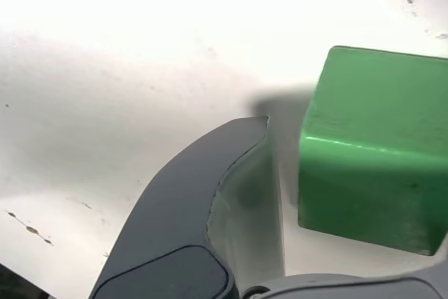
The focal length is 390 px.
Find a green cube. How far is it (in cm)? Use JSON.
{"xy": [390, 153], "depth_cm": 8.8}
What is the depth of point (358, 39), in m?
0.112
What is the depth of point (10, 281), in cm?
130.0
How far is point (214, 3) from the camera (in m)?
0.117
